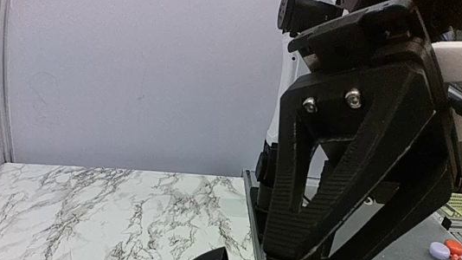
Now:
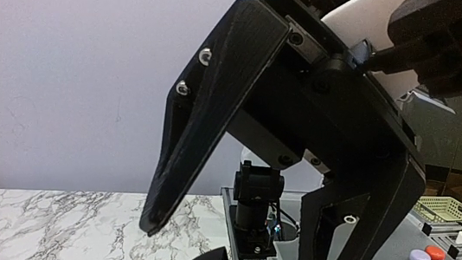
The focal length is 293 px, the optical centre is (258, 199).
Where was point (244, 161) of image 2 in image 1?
[271, 143]
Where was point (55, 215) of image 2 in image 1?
[73, 189]
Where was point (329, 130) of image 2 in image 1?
moved
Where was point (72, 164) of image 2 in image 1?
[92, 140]
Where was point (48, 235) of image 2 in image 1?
[66, 208]
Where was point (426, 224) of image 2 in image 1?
[446, 218]
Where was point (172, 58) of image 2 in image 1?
[198, 38]
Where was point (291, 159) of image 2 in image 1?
moved
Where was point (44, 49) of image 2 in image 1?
[68, 26]
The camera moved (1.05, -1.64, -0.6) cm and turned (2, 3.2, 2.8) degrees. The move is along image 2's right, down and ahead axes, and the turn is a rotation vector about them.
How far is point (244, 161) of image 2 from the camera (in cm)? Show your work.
In image 1: (271, 143)
Lens distortion: small
Without the rotation = (271, 143) rotated by (-2, -3.2, -2.8) degrees = (252, 153)
Parallax in x = 252 - 244 = 8 px, too small to triangulate
Estimated depth ≈ 49.6 cm
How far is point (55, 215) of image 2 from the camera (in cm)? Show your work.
In image 1: (73, 189)
Lens distortion: too large to triangulate
Estimated depth ≈ 52.9 cm
